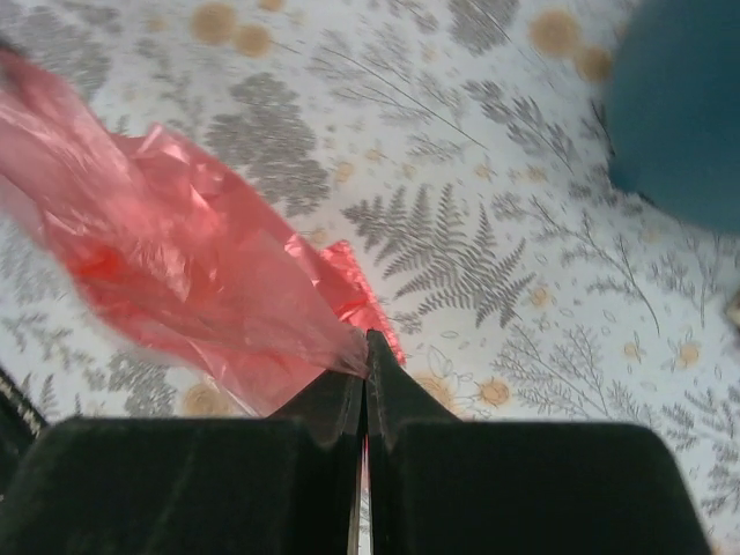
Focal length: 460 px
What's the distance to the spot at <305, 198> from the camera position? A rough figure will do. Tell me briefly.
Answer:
The spot at <305, 198> is at a depth of 0.37 metres.
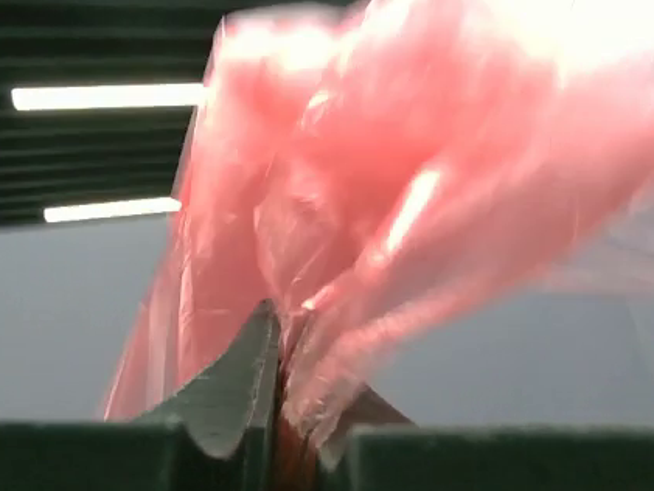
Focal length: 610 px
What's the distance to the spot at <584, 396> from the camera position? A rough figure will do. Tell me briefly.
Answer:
The spot at <584, 396> is at a depth of 0.78 metres.
